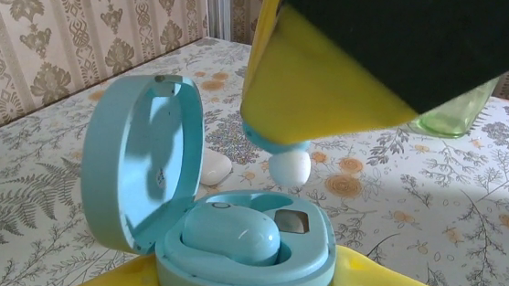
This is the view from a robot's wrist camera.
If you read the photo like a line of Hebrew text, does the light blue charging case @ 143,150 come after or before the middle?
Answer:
After
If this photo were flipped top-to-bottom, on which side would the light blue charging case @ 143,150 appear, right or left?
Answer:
Left
